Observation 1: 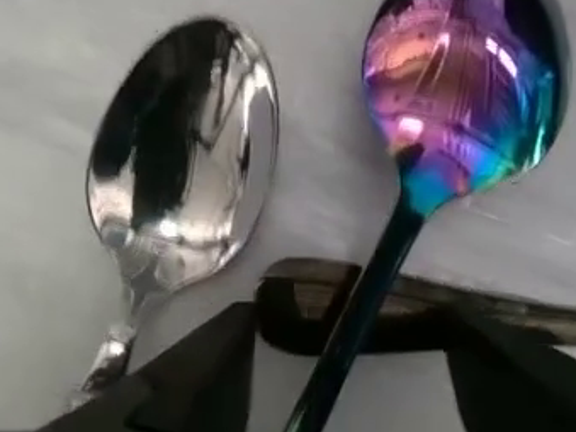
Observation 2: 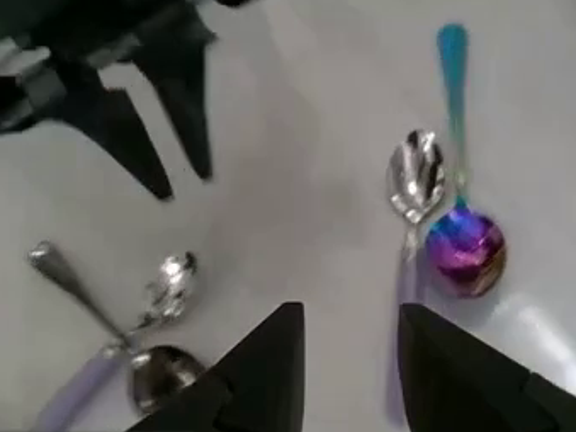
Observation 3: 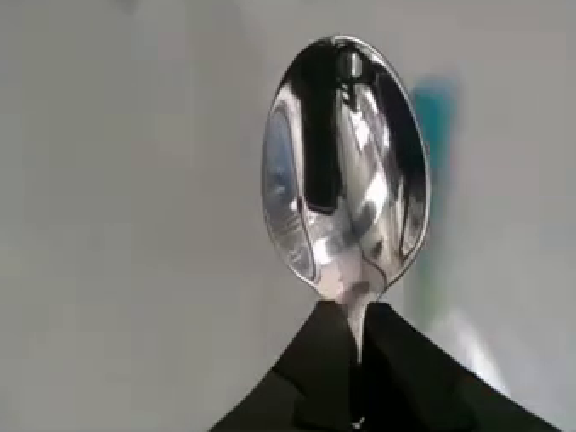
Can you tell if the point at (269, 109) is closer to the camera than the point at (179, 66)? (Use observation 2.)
nope
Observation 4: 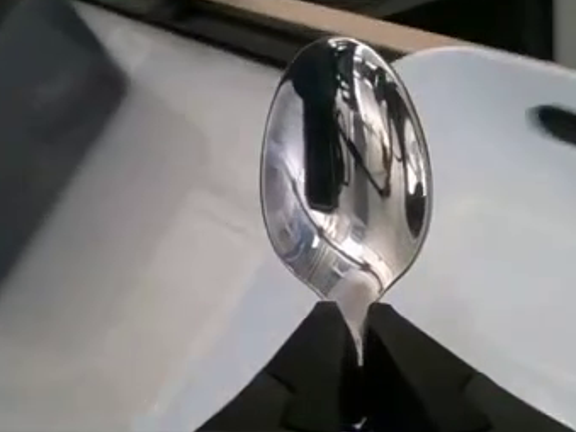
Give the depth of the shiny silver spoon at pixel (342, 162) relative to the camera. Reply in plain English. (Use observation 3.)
It's roughly 5 inches from the lens.
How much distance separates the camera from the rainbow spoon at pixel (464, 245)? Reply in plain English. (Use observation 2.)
Close to 11 inches.
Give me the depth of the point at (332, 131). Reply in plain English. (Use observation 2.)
14 inches.
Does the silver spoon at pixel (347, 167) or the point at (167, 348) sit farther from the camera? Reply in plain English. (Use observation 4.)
My answer is the point at (167, 348).
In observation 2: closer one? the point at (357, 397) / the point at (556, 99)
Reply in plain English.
Should be the point at (357, 397).
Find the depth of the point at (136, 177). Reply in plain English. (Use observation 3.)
Looks like 10 inches.
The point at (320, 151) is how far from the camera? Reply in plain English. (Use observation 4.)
Depth: 4 inches.
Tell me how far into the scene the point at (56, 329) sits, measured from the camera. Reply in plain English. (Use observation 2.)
About 14 inches from the camera.
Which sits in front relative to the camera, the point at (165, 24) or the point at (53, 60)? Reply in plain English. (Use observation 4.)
The point at (53, 60).
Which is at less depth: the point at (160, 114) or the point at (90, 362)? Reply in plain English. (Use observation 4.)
The point at (90, 362) sits closer.
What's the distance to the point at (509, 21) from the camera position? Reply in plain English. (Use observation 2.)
That's 14 inches.
